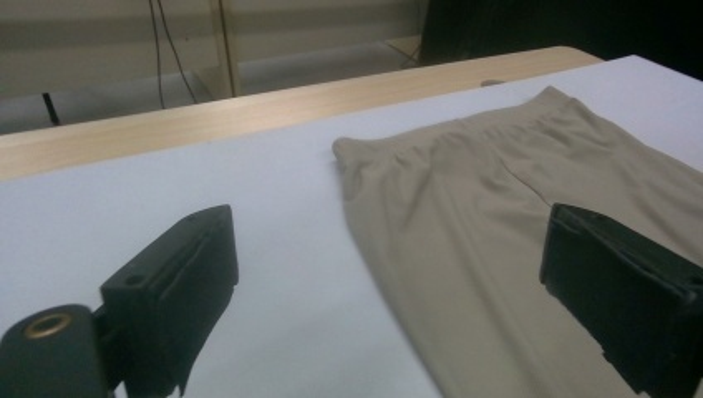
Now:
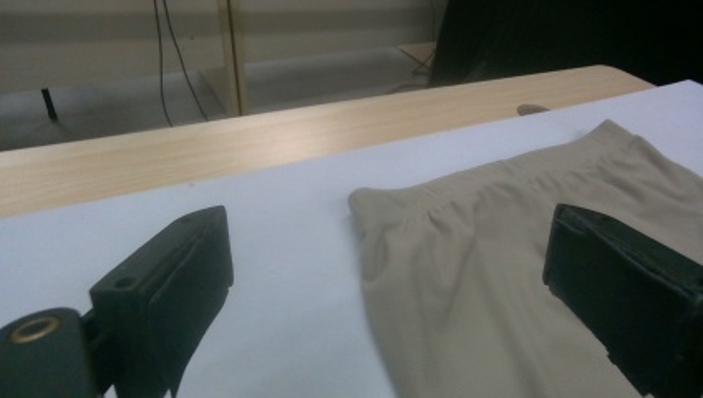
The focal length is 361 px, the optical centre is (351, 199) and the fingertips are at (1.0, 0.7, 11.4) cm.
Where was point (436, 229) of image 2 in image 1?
[401, 165]
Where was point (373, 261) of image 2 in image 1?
[352, 187]
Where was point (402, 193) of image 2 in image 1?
[375, 142]
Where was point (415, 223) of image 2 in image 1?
[384, 161]
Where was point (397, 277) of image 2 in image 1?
[369, 198]
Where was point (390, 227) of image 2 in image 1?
[365, 164]
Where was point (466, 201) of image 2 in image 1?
[425, 145]
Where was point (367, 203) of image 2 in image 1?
[347, 147]
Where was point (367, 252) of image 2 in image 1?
[347, 181]
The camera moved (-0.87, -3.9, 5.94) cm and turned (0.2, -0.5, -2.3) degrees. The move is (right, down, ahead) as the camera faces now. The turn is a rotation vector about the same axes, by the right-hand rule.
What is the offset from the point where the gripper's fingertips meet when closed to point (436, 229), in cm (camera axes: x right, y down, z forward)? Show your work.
In image 1: (401, 165)
Lens distortion: small
With the camera's turn undone = (401, 165) rotated by (-0.2, 0.5, 2.3) degrees = (405, 168)
Parallax in y = 168 − 229 = -61 px
Pixels from centre = 168 − 199 = -31 px
Depth = (focal length × move down − pixels from centre × move ahead) ÷ parallax = (361 × (-3.9) − (-31) × 5.94) ÷ (-61) = (-1407.9 − (-184.14)) ÷ (-61) = -1223.76 ÷ (-61) = 20.1 cm
Right of the camera = (x − centre x) × depth ÷ focal length = (436 − 351) × 20.1 ÷ 361 = 4.7 cm
Down from the camera = (y − centre y) × depth ÷ focal length = (229 − 199) × 20.1 ÷ 361 = 1.7 cm
From the fingertips = (right, down, depth) − fingertips = (4.7, 1.7, 20.1) − (1.0, 0.7, 11.4) = (3.7, 1.0, 8.7) cm
Between the fingers? no
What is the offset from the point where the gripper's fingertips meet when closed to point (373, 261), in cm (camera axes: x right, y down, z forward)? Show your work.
In image 1: (352, 187)
Lens distortion: small
With the camera's turn undone = (352, 187) rotated by (-0.2, 0.5, 2.3) degrees = (356, 188)
Parallax in y = 188 − 261 = -73 px
Pixels from centre = 188 − 199 = -11 px
Depth = (focal length × move down − pixels from centre × move ahead) ÷ parallax = (361 × (-3.9) − (-11) × 5.94) ÷ (-73) = (-1407.9 − (-65.34)) ÷ (-73) = -1342.56 ÷ (-73) = 18.4 cm
Right of the camera = (x − centre x) × depth ÷ focal length = (373 − 351) × 18.4 ÷ 361 = 1.1 cm
Down from the camera = (y − centre y) × depth ÷ focal length = (261 − 199) × 18.4 ÷ 361 = 3.2 cm
From the fingertips = (right, down, depth) − fingertips = (1.1, 3.2, 18.4) − (1.0, 0.7, 11.4) = (0.1, 2.5, 7.0) cm
Between the fingers? no
